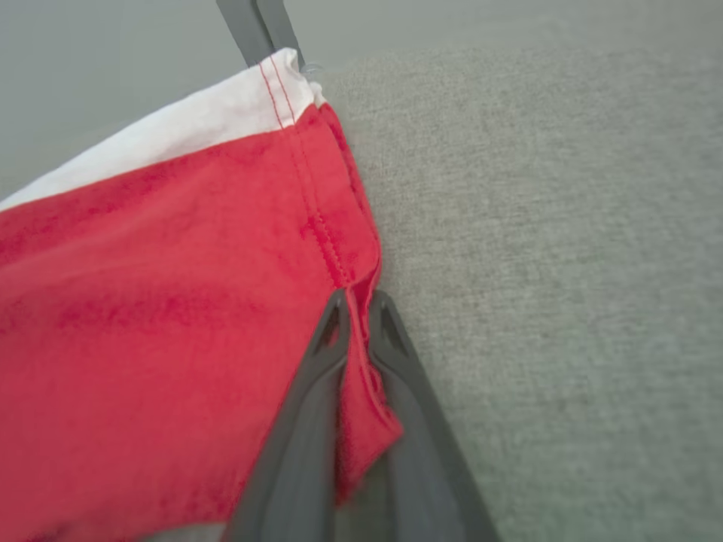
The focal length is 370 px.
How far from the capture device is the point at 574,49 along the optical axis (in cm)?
15.3

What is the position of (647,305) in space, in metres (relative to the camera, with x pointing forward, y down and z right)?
(0.089, 0.008, 0.067)

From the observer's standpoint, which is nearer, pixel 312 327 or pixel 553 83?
pixel 312 327

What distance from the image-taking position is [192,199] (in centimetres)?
13.3

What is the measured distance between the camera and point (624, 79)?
135 mm

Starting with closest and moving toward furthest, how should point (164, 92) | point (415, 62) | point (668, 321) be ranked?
point (668, 321) → point (415, 62) → point (164, 92)

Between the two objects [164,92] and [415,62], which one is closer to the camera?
[415,62]

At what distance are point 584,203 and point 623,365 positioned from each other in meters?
0.047

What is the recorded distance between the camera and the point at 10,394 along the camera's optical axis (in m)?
0.107

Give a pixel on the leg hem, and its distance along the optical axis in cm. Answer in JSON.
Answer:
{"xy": [324, 234], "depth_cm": 11.3}

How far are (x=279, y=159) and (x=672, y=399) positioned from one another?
131 mm

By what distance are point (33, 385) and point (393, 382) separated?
0.366 ft

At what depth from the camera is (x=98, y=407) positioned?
0.324ft

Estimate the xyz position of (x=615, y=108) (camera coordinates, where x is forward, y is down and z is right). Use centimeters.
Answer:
(12.8, -5.5, 8.6)

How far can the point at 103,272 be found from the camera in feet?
0.390

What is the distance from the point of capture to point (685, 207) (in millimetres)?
101

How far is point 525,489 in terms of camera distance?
0.244 ft

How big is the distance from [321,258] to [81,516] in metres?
0.088
